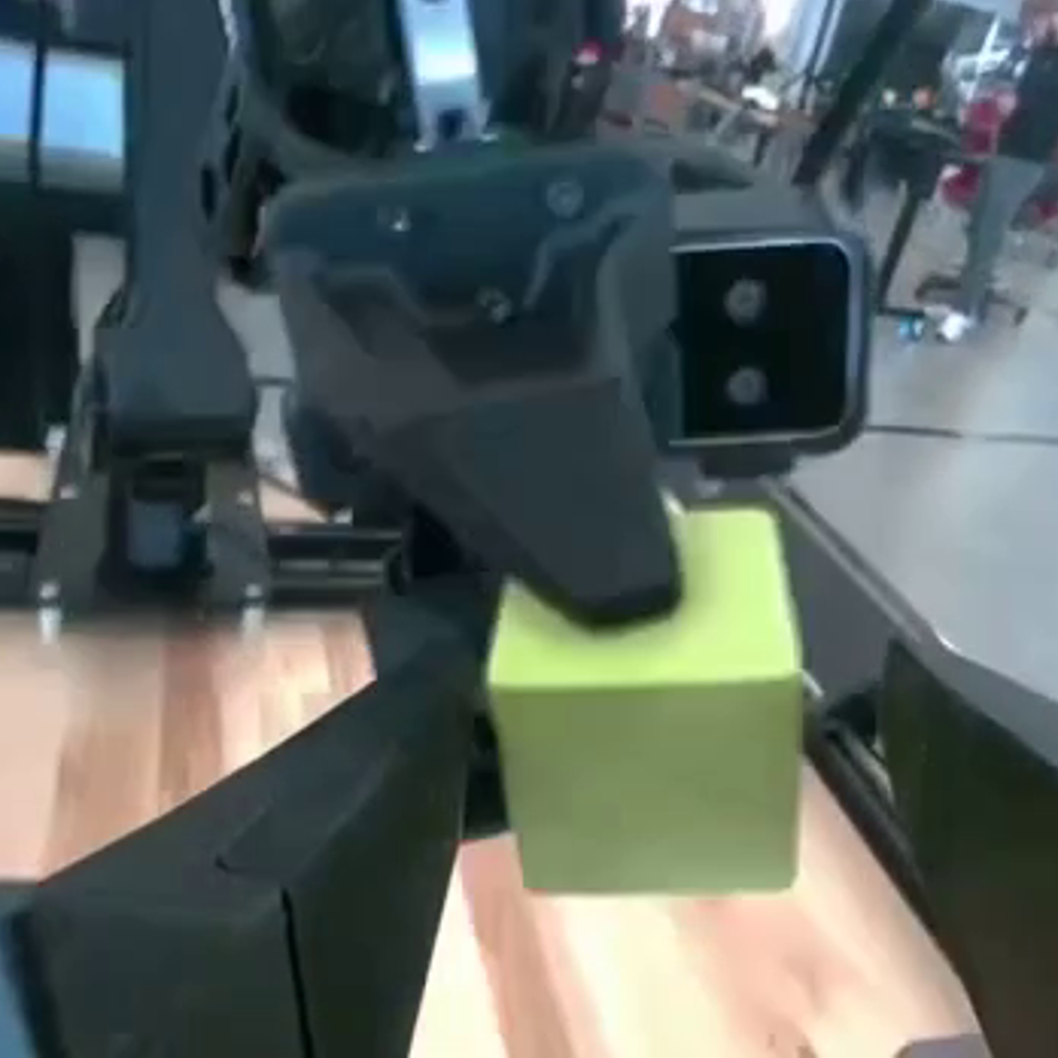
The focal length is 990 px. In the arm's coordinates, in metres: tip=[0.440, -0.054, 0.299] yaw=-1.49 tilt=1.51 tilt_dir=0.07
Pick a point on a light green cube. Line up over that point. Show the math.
Light green cube: at (649, 709)
Spot straight below the gripper: (679, 686)
Offset right in the picture ≈ -0.006 m
Offset up in the picture ≈ -0.015 m
Picture right, in the arm's axes = (cos(yaw), sin(yaw)) = (cos(-1.49), sin(-1.49)) = (0.081, -0.997)
Picture up, in the arm's axes = (-sin(yaw), cos(yaw)) = (0.997, 0.081)
Move = offset right × picture right + offset up × picture up = -0.006 × (0.081, -0.997) + (-0.015) × (0.997, 0.081) = (-0.015, 0.005) m
New position = tip + move = (0.440, -0.054) + (-0.015, 0.005) = (0.425, -0.049) m
Distance to move = √((-0.015)² + 0.005²) = 0.016 m
Already lined up (within 0.02 m)? 0.016 < 0.02, so yes
